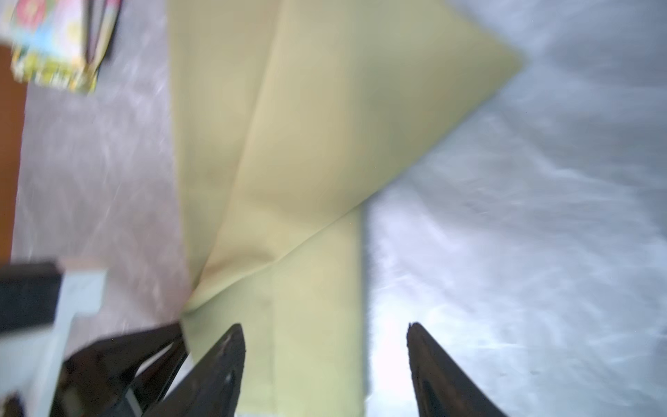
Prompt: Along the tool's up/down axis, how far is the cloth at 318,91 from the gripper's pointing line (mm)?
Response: up: 78

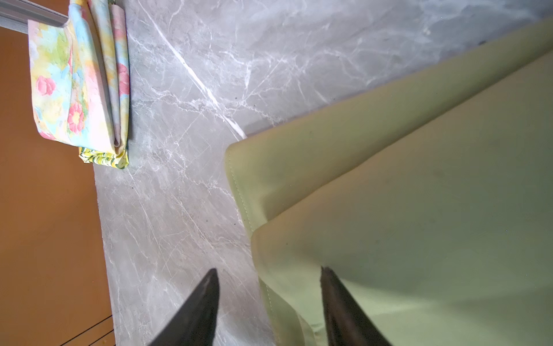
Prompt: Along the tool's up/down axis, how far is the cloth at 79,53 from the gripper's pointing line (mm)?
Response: up: 101

